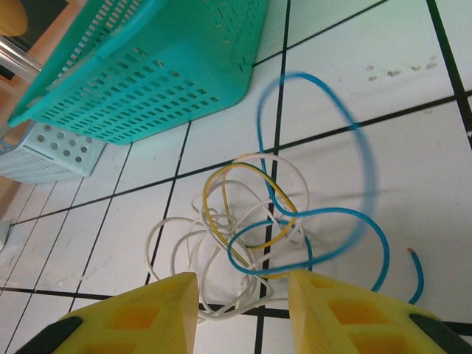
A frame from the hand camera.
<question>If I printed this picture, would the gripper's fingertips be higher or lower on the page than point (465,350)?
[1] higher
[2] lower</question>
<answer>1</answer>
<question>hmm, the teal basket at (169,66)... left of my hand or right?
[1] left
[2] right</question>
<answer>1</answer>
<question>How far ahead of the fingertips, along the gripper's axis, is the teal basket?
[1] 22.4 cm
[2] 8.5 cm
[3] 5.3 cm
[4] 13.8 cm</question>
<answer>4</answer>
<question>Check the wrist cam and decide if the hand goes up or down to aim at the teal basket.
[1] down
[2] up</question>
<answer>2</answer>
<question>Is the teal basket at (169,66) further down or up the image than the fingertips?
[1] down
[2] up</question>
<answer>2</answer>
